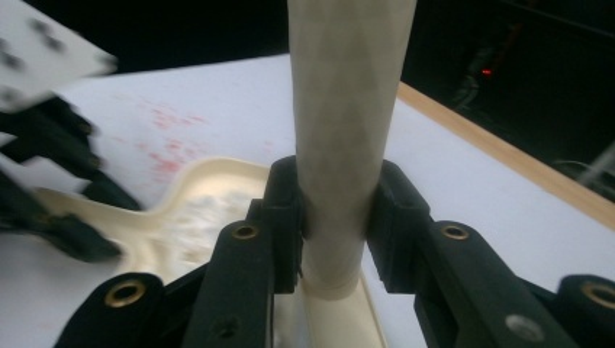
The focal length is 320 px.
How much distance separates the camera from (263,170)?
0.263 meters

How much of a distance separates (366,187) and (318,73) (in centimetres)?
3.5

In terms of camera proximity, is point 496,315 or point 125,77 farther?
point 125,77

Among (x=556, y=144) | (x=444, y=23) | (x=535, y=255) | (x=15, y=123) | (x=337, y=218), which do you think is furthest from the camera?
(x=556, y=144)

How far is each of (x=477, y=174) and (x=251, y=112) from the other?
0.260 m

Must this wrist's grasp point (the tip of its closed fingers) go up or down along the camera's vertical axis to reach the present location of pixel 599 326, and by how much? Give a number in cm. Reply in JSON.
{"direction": "down", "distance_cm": 1.7}

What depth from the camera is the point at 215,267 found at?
6.2 cm

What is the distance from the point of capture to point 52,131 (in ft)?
0.583

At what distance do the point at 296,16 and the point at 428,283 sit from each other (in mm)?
65

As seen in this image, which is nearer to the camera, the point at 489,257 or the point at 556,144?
the point at 489,257

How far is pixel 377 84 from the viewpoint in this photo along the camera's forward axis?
64mm

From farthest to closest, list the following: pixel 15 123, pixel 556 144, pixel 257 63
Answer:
1. pixel 556 144
2. pixel 257 63
3. pixel 15 123

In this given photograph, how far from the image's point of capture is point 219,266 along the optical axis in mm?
62

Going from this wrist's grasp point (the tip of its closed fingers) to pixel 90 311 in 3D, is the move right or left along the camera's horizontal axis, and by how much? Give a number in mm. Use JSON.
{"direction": "left", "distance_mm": 46}

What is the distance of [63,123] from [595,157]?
172.9 centimetres

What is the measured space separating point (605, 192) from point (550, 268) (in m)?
1.455

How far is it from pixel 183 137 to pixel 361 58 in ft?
0.926

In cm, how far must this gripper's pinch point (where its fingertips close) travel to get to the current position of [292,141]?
22.7

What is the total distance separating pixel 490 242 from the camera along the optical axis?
0.268 metres

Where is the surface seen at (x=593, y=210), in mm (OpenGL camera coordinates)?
(324, -41, -352)

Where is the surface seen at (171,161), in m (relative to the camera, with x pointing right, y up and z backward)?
(-0.119, 0.012, -0.280)

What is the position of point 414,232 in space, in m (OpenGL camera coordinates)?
(0.027, -0.015, -0.079)

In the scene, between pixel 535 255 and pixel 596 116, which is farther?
pixel 596 116

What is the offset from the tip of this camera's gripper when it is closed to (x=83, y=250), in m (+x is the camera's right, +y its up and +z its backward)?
(-0.137, -0.035, -0.068)

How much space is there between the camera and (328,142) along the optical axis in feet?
0.241

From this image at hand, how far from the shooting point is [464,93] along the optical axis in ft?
5.428

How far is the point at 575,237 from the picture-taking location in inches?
11.39
